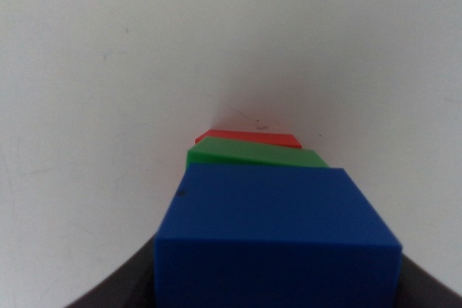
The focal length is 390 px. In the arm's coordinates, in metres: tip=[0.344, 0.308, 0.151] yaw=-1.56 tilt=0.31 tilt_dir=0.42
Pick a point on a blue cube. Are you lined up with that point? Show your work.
Blue cube: at (274, 240)
Spot straight below the gripper: (264, 257)
Error right in the picture: about 0.004 m
Error up in the picture: about 0.014 m
Picture right, in the arm's axes = (cos(yaw), sin(yaw)) = (cos(-1.56), sin(-1.56)) = (0.011, -1.000)
Picture up, in the arm's axes = (-sin(yaw), cos(yaw)) = (1.000, 0.011)
Move = error right * picture right + error up * picture up = 0.004 * (0.011, -1.000) + 0.014 * (1.000, 0.011) = (0.014, -0.004) m
Goal = tip + move = (0.344, 0.308) + (0.014, -0.004) = (0.358, 0.304) m
Length of the move = sqrt(0.014^2 + (-0.004)^2) = 0.015 m
Lined up (within 0.02 m)? 0.015 < 0.02, so yes
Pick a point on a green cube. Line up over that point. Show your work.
Green cube: at (256, 155)
Spot straight below the gripper: (264, 257)
Error right in the picture: about -0.007 m
Error up in the picture: about 0.028 m
Picture right, in the arm's axes = (cos(yaw), sin(yaw)) = (cos(-1.56), sin(-1.56)) = (0.011, -1.000)
Picture up, in the arm's axes = (-sin(yaw), cos(yaw)) = (1.000, 0.011)
Move = error right * picture right + error up * picture up = -0.007 * (0.011, -1.000) + 0.028 * (1.000, 0.011) = (0.028, 0.007) m
Goal = tip + move = (0.344, 0.308) + (0.028, 0.007) = (0.372, 0.315) m
Length of the move = sqrt(0.028^2 + 0.007^2) = 0.029 m
Already lined up (within 0.02 m)? 0.029 >= 0.02, so no
